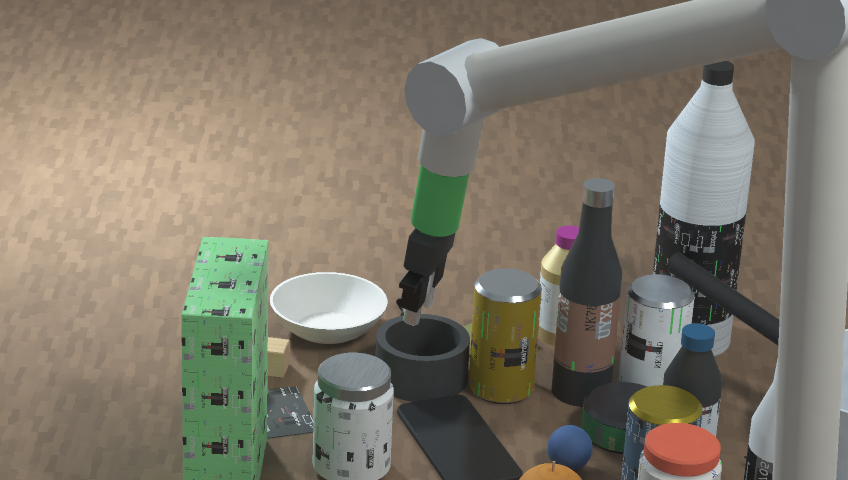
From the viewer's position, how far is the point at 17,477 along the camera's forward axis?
2.01 metres

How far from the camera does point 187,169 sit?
2602 mm

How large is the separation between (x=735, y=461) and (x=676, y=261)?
0.723 feet

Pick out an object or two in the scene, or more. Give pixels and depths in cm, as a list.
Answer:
- bottle (707, 192): 216.4 cm
- bowl (328, 306): 230.2 cm

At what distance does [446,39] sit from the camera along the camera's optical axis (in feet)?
9.86

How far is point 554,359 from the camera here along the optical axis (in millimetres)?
2163

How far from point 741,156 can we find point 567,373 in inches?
10.88

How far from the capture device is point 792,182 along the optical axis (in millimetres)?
1540

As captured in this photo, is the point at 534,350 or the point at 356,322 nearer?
the point at 534,350

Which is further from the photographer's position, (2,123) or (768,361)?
(2,123)

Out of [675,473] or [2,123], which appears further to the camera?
[2,123]

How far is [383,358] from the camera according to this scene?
2.15m

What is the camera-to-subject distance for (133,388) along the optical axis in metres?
2.15

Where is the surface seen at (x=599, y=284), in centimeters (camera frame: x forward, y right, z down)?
(209.4, 16.9, 4.3)

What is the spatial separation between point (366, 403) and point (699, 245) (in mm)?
421

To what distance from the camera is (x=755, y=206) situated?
2.58 m

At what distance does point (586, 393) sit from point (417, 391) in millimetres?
168

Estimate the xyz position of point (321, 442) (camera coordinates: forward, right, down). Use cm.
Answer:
(200.1, -9.5, 18.7)
